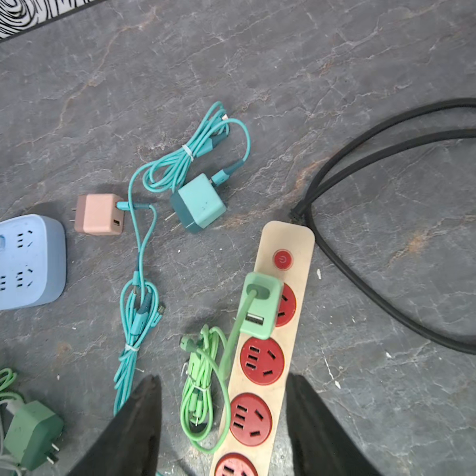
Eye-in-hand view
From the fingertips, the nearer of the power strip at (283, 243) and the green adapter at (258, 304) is the green adapter.
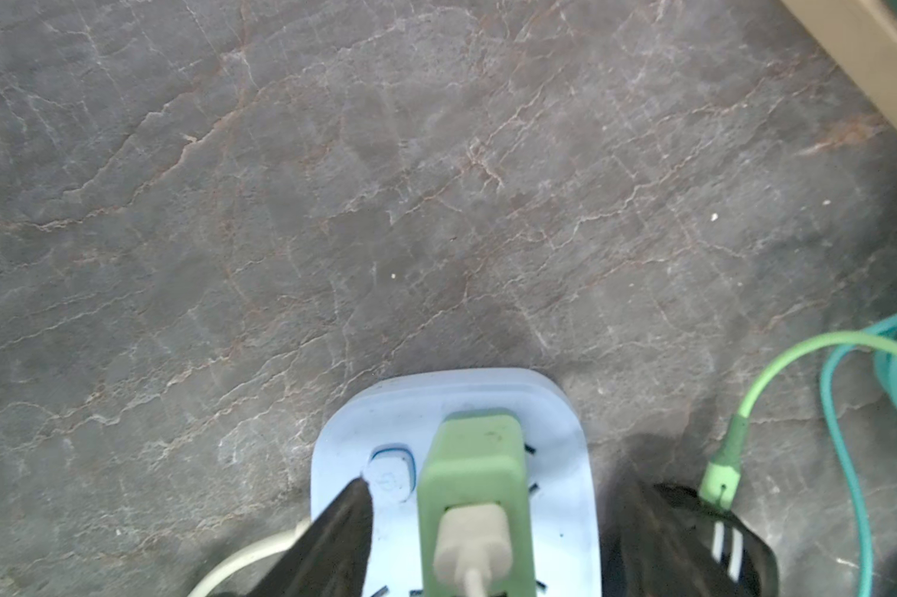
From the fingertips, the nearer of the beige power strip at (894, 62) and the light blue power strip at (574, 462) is the light blue power strip.
